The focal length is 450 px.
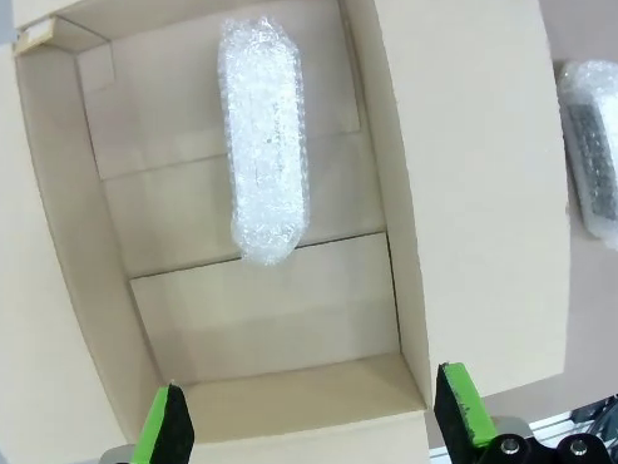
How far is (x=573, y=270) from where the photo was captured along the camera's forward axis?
1.388 ft

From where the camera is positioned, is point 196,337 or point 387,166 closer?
point 387,166

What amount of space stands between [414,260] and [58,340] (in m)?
0.273

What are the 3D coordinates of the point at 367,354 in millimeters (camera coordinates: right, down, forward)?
(58, 119, 431)

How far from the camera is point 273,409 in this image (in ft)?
1.242

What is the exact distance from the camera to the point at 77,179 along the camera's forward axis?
34.0 centimetres

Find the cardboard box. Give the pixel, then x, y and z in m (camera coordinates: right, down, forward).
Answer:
(261, 315), at (-0.044, 0.078, 0.418)

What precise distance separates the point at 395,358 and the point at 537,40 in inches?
12.00

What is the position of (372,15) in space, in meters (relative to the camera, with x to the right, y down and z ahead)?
(0.043, -0.141, 0.272)

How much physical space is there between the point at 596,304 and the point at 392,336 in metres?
0.242

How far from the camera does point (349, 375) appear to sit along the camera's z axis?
0.407 metres

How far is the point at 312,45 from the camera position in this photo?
364 millimetres

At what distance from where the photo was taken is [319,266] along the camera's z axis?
40.8cm

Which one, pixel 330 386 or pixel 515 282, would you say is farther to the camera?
pixel 330 386

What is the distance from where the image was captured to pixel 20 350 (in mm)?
294

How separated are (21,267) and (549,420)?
0.768 meters

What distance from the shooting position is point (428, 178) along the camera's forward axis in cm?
28.9

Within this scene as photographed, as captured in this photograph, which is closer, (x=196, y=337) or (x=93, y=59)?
(x=93, y=59)
